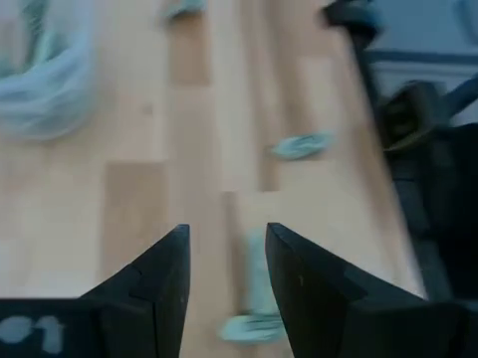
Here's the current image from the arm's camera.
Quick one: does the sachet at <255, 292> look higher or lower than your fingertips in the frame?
Lower.

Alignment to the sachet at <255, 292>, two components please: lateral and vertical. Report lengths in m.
Right 0.026 m, down 0.093 m.

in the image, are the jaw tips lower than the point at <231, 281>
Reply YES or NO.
NO.

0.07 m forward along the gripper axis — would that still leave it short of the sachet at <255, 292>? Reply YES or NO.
YES.

